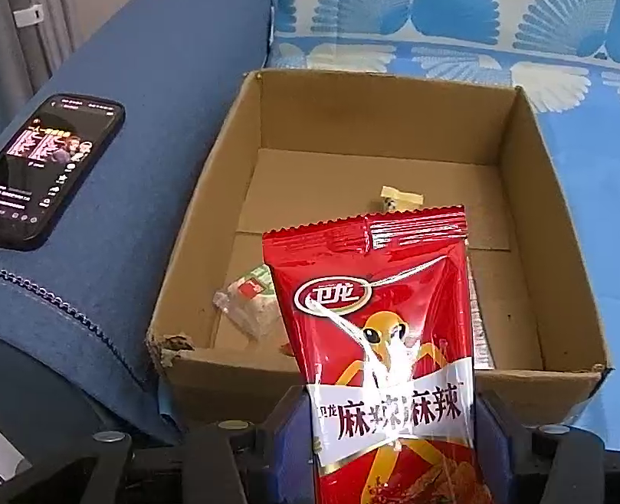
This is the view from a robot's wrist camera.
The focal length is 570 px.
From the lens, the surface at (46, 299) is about 334 mm away.
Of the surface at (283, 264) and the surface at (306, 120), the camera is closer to the surface at (283, 264).
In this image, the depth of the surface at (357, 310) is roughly 158 mm.
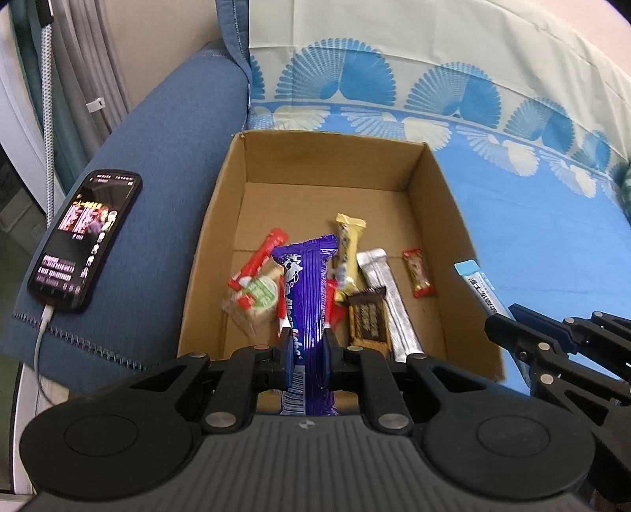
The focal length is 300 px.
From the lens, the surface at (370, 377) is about 81 mm away.
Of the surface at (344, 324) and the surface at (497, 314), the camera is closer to the surface at (497, 314).
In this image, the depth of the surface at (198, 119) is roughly 375 mm.
